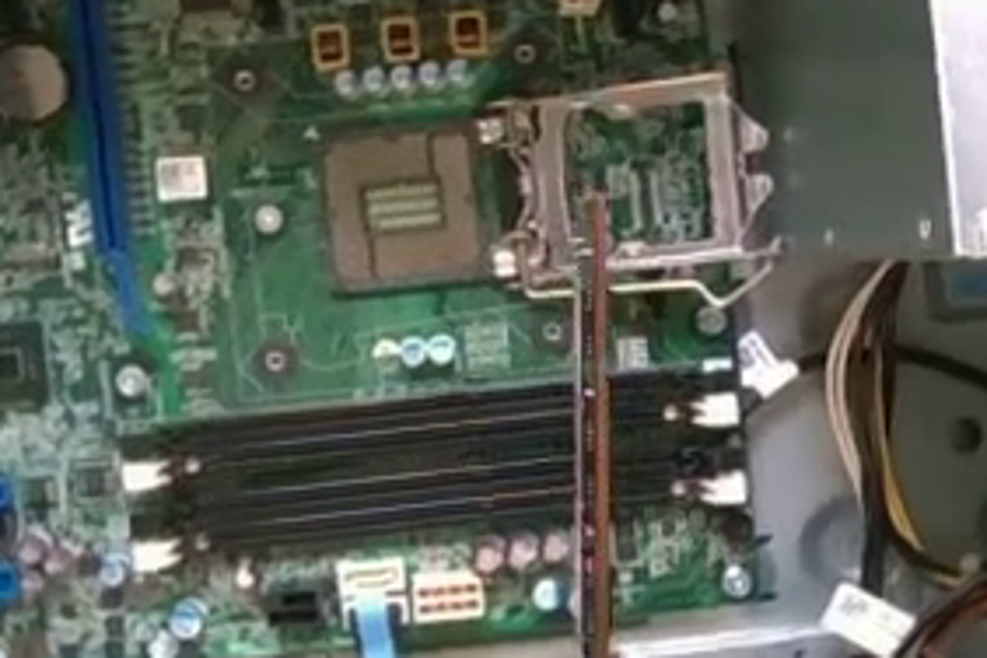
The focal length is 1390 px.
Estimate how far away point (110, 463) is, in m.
0.371
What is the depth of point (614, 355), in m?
0.375
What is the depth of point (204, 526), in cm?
36.6
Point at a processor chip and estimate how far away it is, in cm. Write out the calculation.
Pixel: (397, 187)
Edges: (398, 136), (411, 286)
Span in the image = √((411 - 398)² + (286 - 136)²) = 151 px
True span ≈ 4.0 cm
Distance = focal length · true span / span in the image = 1390 · 4.0 / 151 = 36.8 cm
